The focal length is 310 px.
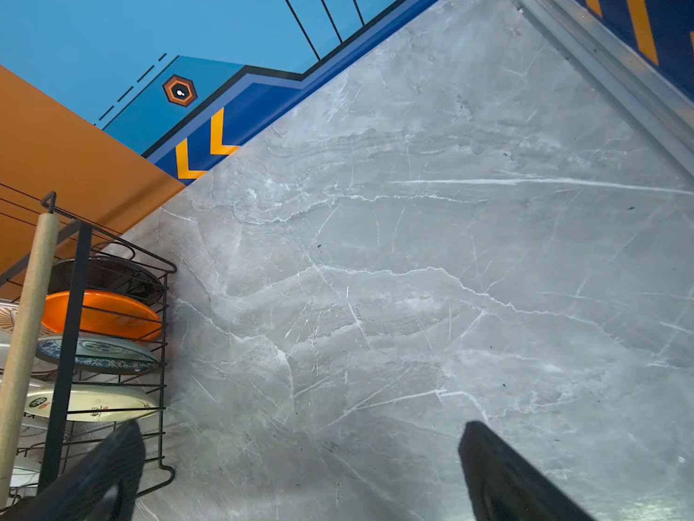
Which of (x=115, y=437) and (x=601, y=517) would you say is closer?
(x=115, y=437)

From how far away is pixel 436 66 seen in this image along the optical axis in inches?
15.46

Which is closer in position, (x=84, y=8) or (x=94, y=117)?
(x=84, y=8)

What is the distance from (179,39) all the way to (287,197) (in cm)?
23.2

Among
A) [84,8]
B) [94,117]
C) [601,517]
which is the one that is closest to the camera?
[601,517]

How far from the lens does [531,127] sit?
1.074 feet

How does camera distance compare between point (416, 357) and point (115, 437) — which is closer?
point (115, 437)

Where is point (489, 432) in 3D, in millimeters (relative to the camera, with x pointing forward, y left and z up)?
(92, -38, -44)

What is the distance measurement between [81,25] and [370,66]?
0.360m

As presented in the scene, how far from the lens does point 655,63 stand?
1.120 ft

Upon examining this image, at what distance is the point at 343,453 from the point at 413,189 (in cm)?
26.4

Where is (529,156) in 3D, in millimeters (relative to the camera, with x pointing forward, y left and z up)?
(320, -167, 91)

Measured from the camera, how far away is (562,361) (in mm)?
265

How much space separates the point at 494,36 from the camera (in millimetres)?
374

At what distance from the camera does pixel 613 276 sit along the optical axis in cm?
27.0

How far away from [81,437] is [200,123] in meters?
0.517

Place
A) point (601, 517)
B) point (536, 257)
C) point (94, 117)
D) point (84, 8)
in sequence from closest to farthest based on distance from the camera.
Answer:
point (601, 517) < point (536, 257) < point (84, 8) < point (94, 117)

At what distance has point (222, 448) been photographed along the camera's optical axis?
35.5cm

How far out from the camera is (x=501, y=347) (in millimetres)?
282

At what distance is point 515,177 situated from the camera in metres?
0.319

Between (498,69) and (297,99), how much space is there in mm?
280

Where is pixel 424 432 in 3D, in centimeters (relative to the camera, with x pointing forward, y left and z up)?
(28.5, -6.4, -14.0)

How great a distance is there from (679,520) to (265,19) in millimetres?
564
